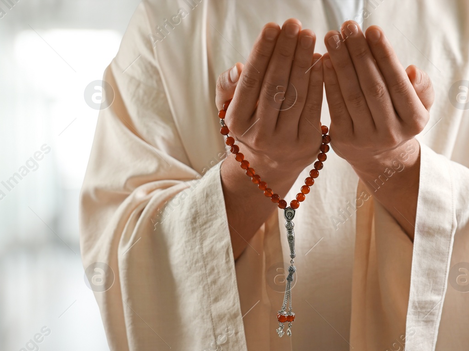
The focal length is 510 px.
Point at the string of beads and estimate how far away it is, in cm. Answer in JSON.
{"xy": [281, 205], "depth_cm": 56.5}
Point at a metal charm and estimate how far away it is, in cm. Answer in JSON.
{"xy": [290, 278], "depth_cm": 57.2}
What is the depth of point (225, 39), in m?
0.759
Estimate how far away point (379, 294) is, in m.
0.631
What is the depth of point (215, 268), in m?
0.602
